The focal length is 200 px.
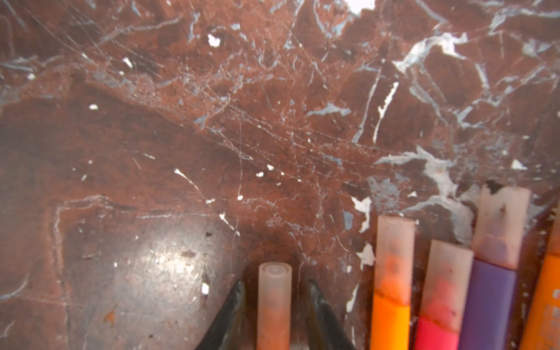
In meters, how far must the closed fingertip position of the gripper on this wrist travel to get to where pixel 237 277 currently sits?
0.017

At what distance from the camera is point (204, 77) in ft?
0.318

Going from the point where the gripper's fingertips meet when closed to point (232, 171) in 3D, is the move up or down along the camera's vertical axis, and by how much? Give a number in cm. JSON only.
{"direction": "up", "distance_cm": 5.3}

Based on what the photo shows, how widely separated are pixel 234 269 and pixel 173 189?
0.048 m

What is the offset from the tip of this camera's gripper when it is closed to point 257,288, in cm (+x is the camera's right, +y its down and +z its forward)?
(-0.7, 0.2, 0.4)

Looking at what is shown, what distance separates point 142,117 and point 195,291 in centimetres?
8.4

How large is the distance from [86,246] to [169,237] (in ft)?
0.127

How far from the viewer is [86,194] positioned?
0.094 meters

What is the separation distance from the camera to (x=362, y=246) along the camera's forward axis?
0.102m

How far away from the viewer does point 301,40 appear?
0.100m

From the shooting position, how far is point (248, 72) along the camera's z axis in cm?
9.8

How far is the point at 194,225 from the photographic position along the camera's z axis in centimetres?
9.7

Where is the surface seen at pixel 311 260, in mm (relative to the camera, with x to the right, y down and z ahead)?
(19, 40, 100)

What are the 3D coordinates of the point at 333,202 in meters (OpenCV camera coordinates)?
(0.031, 0.013, 0.101)

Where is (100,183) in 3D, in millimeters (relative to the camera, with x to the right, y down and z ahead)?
(-83, 3, 94)

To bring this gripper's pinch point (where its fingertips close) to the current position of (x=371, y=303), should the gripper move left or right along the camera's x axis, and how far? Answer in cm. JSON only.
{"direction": "right", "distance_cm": 5.2}

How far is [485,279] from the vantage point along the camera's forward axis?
95mm

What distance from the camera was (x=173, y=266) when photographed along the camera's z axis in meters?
0.096

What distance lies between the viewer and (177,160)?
96 millimetres

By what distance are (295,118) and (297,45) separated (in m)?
0.034

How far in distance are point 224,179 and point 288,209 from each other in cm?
3.5

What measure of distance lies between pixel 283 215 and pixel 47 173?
11.4 centimetres
